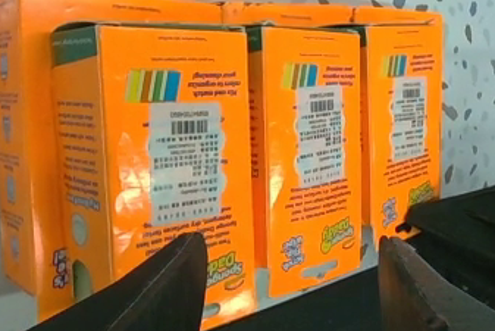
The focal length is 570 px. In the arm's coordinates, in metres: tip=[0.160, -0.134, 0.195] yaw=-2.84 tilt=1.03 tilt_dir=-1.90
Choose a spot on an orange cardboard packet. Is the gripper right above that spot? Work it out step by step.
Orange cardboard packet: at (304, 69)
Spot straight below the gripper: (116, 197)
Error right in the image ≈ 0.096 m
Error up in the image ≈ 0.052 m
Image right, in the arm's axes = (cos(yaw), sin(yaw)) = (cos(-2.84), sin(-2.84)) = (-0.955, -0.297)
Image up, in the arm's axes = (-sin(yaw), cos(yaw)) = (0.297, -0.955)
Move = error right × image right + error up × image up = 0.096 × (-0.955, -0.297) + 0.052 × (0.297, -0.955) = (-0.076, -0.078) m
Goal = tip + move = (0.160, -0.134) + (-0.076, -0.078) = (0.084, -0.212) m
Length of the move = √((-0.076)² + (-0.078)²) = 0.109 m
Lined up (within 0.02 m)? 0.109 ≥ 0.02, so no
